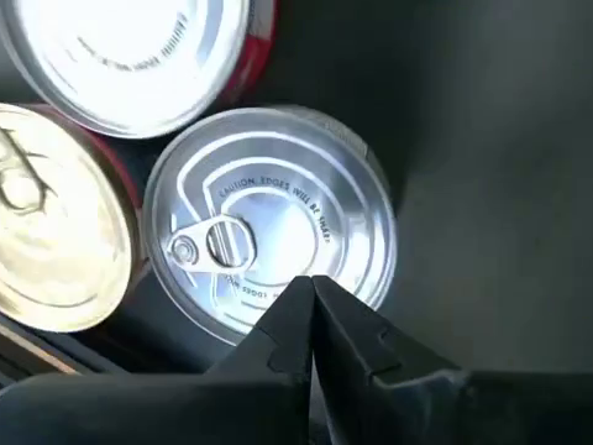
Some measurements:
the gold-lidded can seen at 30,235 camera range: 13.9 cm
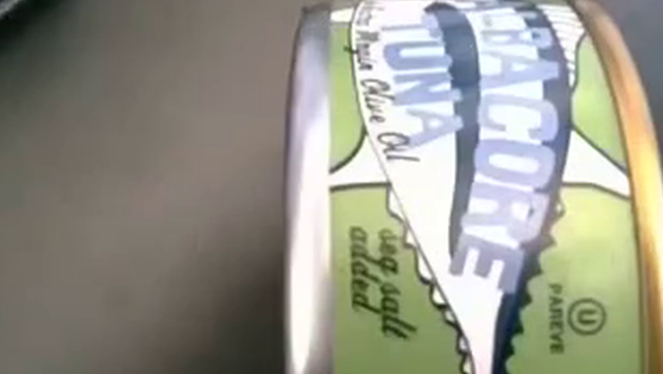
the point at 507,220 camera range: 6.1 cm
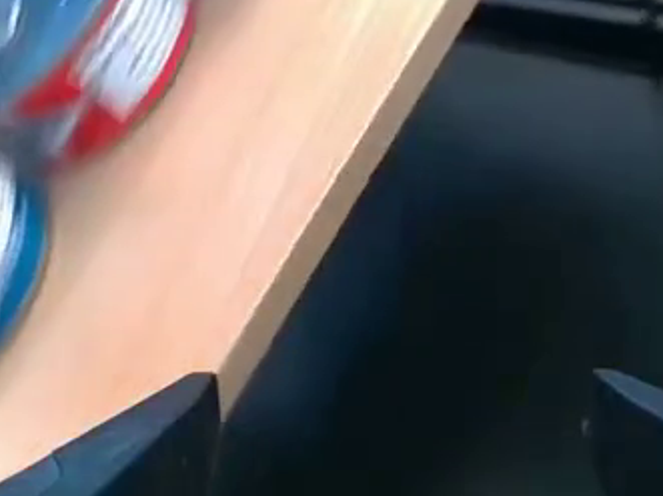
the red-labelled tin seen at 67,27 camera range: 18.0 cm
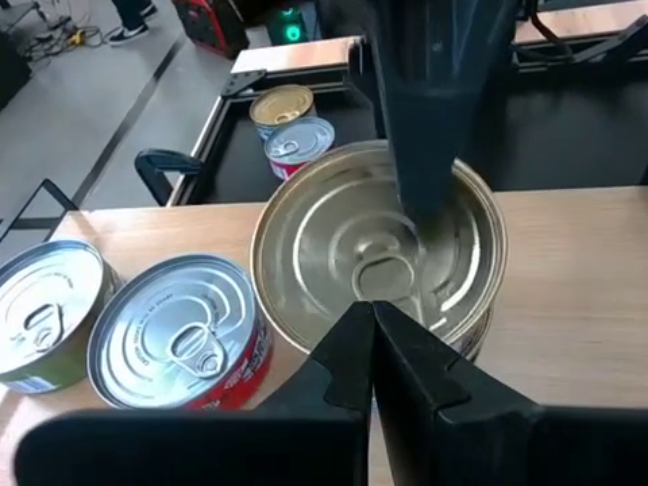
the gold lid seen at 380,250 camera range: 15.1 cm
